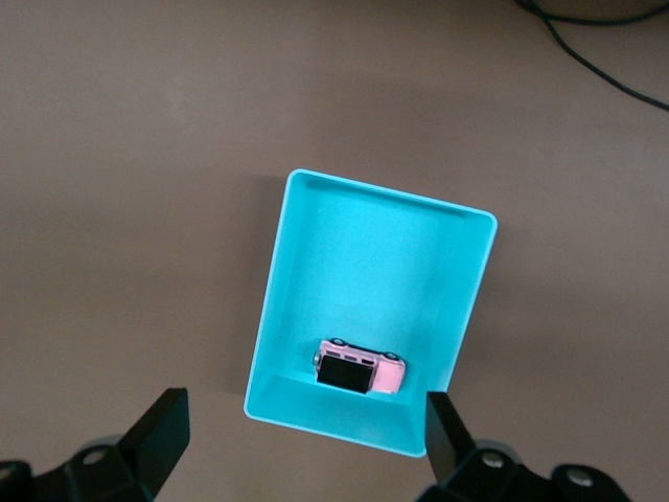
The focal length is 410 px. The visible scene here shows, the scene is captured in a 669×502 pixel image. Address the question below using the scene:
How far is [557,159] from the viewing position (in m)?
0.53

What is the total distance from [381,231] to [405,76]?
20.4cm

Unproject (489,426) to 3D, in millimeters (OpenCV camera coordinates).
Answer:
(229, 260, 603)

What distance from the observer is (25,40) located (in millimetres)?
545

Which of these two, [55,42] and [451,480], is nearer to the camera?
[451,480]

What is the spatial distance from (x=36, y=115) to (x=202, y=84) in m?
0.24

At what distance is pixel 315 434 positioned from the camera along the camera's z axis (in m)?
0.62

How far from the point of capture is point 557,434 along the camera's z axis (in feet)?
1.96

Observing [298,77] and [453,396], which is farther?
[453,396]

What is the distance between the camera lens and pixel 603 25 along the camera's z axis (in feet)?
1.64

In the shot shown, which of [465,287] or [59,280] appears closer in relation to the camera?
[465,287]

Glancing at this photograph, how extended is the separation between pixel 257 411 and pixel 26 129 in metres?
0.51

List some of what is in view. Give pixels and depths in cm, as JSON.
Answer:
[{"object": "cyan bin", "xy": [366, 251], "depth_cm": 56.5}, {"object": "pink jeep toy", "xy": [361, 368], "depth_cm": 54.1}]

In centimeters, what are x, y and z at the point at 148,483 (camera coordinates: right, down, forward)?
(-5.5, 6.8, 11.8)

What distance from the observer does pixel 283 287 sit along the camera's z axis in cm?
56.1

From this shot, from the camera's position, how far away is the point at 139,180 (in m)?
0.57

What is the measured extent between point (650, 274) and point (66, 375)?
87.7 cm

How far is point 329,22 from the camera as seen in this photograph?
51.8cm
